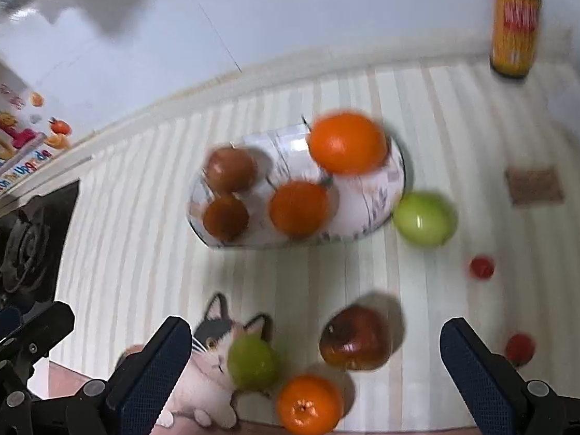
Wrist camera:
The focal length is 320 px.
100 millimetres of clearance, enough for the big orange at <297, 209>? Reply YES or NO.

YES

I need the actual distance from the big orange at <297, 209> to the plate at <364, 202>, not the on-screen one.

78 millimetres or so.

